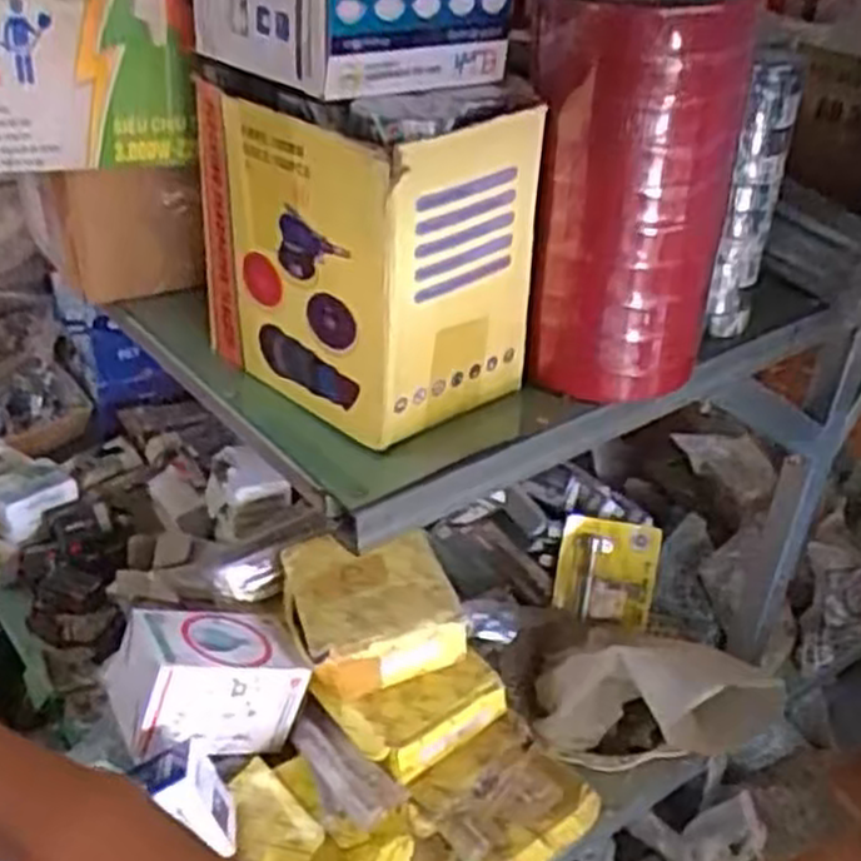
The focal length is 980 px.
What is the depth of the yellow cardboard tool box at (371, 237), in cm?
58.2
